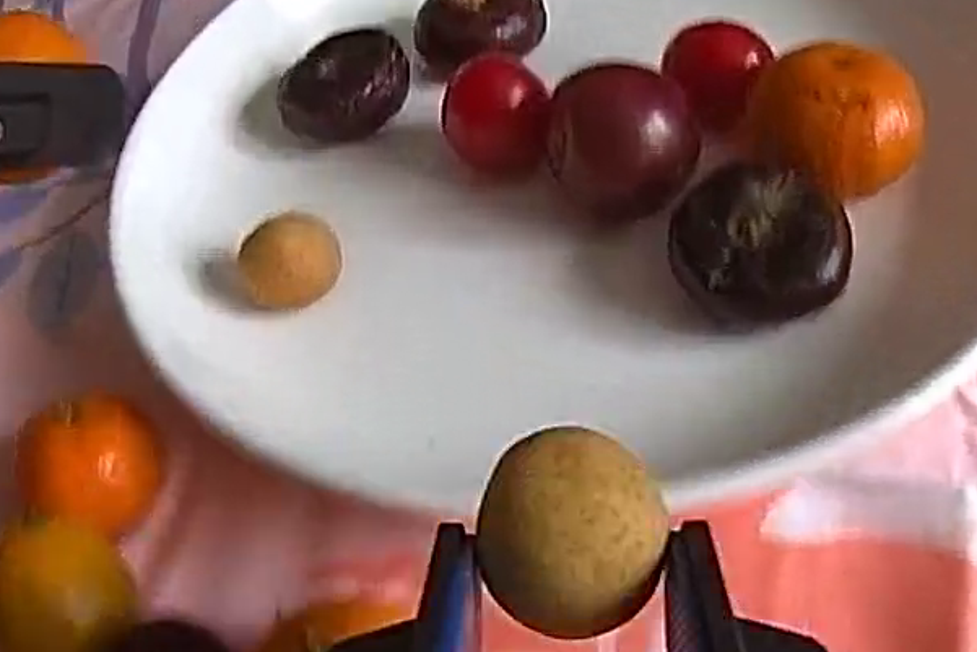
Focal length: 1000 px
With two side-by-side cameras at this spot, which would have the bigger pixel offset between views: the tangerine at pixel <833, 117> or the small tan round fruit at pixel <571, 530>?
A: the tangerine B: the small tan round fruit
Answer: B
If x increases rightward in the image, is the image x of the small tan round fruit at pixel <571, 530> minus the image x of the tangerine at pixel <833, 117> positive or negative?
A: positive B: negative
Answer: B
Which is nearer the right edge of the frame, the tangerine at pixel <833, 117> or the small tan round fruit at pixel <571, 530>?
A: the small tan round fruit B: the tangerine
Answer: B
